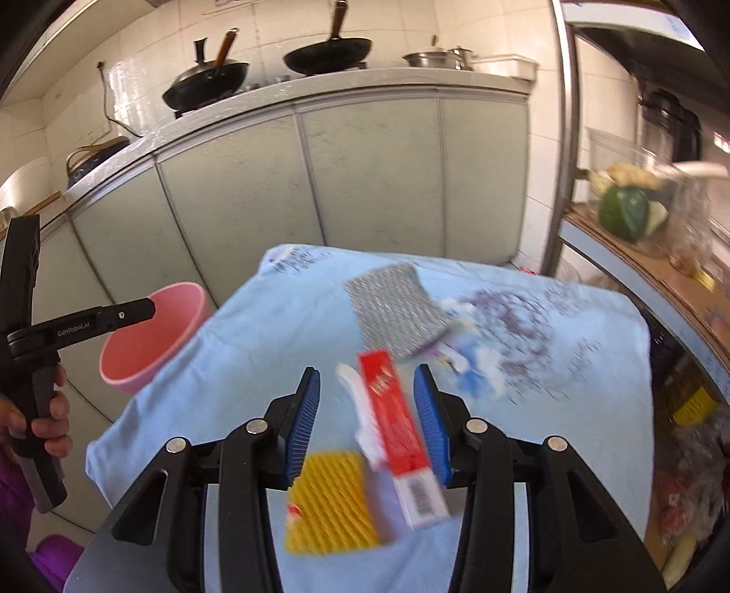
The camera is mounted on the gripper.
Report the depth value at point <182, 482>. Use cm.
5.0
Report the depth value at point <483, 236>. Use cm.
96.9
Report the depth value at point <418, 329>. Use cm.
26.5
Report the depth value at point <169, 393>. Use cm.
24.6
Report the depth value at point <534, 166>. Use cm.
79.3
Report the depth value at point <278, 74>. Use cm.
86.6
